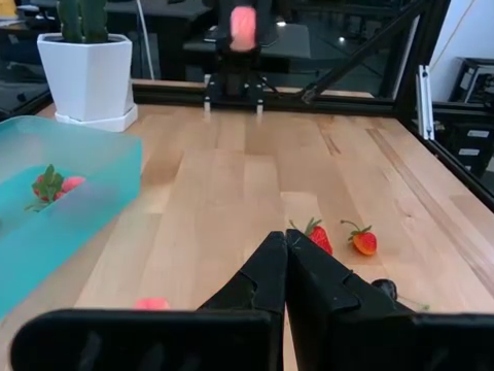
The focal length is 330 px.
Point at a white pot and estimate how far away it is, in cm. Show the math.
Position in the image: (87, 67)
Opposite edges: (49, 85), (130, 78)
Apparent span = sqrt((130 - 49)^2 + (85 - 78)^2) = 81 px
Physical span ≈ 12.2 cm
Depth = focal length * physical span / apparent span = 330 * 12.2 / 81 = 49.7 cm
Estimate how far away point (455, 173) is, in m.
0.538
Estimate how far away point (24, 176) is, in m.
0.435
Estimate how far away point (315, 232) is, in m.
0.335
